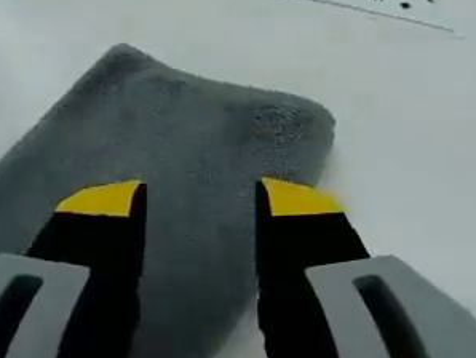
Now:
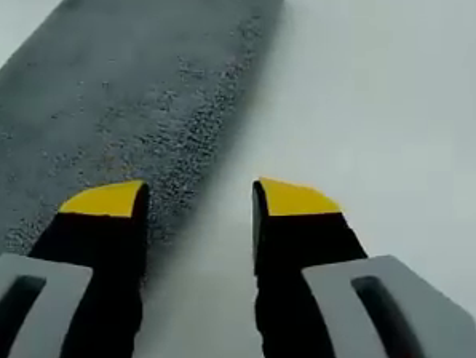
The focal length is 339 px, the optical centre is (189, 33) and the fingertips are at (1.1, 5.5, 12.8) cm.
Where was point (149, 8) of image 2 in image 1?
[164, 135]
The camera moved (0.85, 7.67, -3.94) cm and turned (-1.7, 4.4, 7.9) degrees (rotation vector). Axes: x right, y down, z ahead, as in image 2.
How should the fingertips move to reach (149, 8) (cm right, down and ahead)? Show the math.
Same point in image 1: (164, 135)
Lens distortion: small
With the camera's turn undone = (164, 135) rotated by (1.7, -4.4, -7.9) degrees = (152, 129)
Shift in y = 129 − 8 = 121 px
Pixels from centre = 129 − 33 = 96 px
Depth = (focal length × move down − pixels from centre × move ahead) ÷ shift = (339 × 7.67 − 96 × (-3.94)) ÷ 121 = (2600.13 − (-378.24)) ÷ 121 = 2978.37 ÷ 121 = 24.6 cm
Right of the camera = (x − centre x) × depth ÷ focal length = (149 − 189) × 24.6 ÷ 339 = -2.9 cm
Down from the camera = (y − centre y) × depth ÷ focal length = (8 − 33) × 24.6 ÷ 339 = -1.8 cm
Offset = (right, down, depth) − fingertips = (-2.9, -1.8, 24.6) − (1.1, 5.5, 12.8) = (-4.0, -7.3, 11.8) cm
Would closing now pinch that exact spot? no
